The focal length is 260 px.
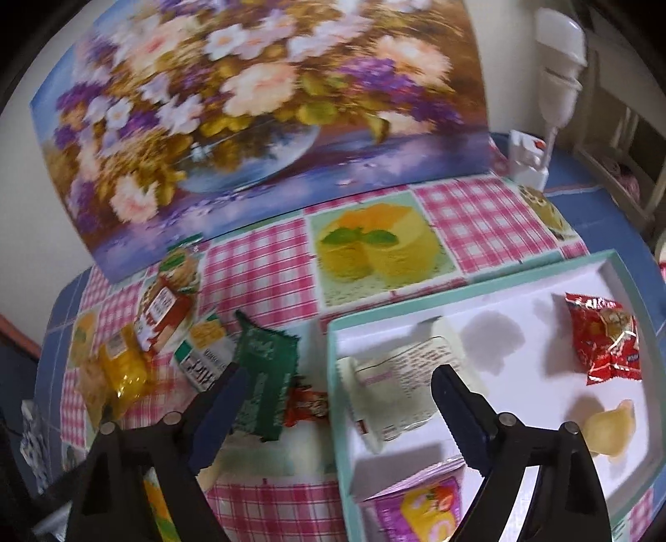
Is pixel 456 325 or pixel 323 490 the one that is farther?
pixel 456 325

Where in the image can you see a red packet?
[604, 338]

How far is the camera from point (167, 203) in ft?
0.807

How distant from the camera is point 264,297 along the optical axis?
0.740 feet

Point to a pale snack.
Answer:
[610, 425]

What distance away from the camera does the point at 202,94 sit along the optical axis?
6.79 inches

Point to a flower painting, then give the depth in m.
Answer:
[258, 104], 0.193 m

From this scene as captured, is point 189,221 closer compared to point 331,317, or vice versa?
point 331,317

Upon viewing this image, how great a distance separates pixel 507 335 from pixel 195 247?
33.7cm

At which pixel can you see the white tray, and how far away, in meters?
(537,288), 0.167 meters

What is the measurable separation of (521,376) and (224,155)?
1.100ft

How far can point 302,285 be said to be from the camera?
0.734 feet

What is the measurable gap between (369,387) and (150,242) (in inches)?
12.97

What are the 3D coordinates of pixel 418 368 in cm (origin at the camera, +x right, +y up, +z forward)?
(5.0, -4.6, 14.8)

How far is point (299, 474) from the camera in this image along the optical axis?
143 millimetres

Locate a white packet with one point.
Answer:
[396, 384]

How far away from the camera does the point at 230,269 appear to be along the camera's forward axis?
0.834ft

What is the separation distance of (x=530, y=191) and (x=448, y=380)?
288mm

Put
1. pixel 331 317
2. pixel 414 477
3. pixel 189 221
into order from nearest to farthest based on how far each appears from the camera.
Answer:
pixel 414 477
pixel 331 317
pixel 189 221

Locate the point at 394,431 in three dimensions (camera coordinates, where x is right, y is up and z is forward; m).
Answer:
(0.033, -0.080, 0.130)

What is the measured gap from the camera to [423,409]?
0.133 meters

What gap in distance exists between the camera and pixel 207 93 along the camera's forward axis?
17.3cm
